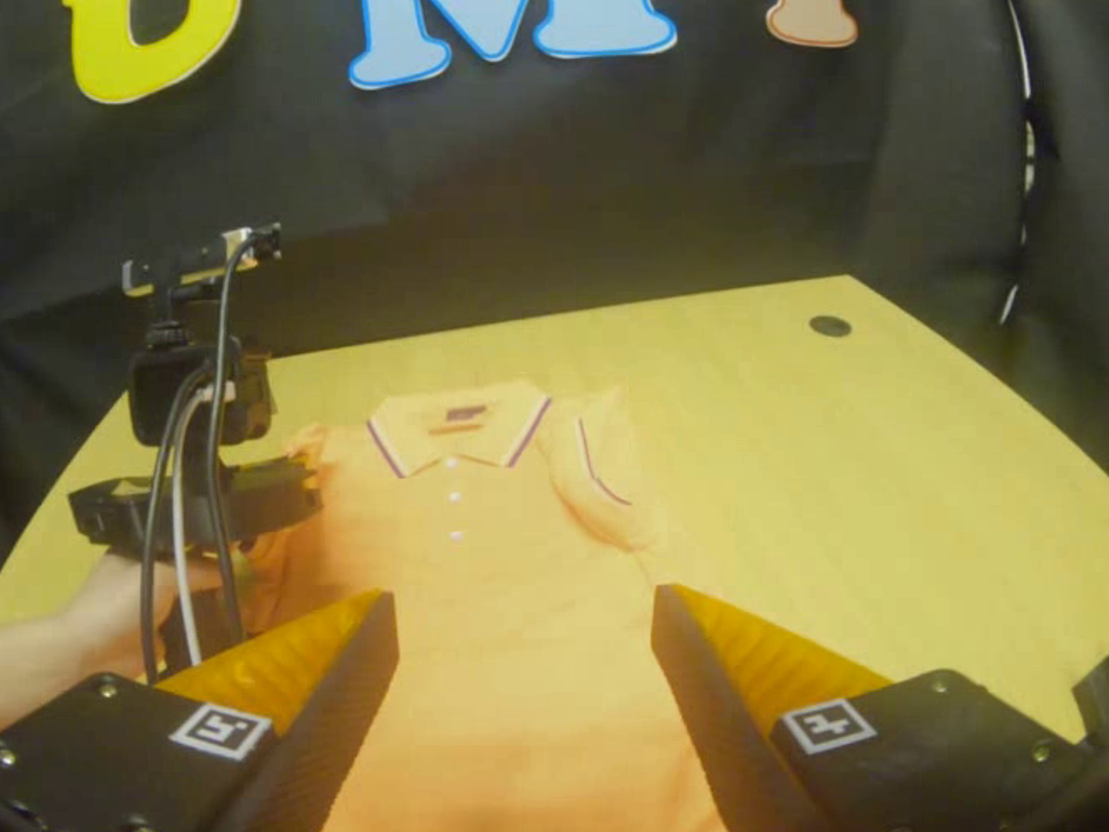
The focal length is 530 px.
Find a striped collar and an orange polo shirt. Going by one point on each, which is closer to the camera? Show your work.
Striped collar: pixel (414, 439), depth ≈ 47.4 cm
Orange polo shirt: pixel (517, 764), depth ≈ 21.7 cm
Compare the depths: 21.7 < 47.4
Closer to the camera: orange polo shirt
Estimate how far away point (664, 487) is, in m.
0.401
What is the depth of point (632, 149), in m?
0.543
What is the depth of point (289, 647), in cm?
10.4
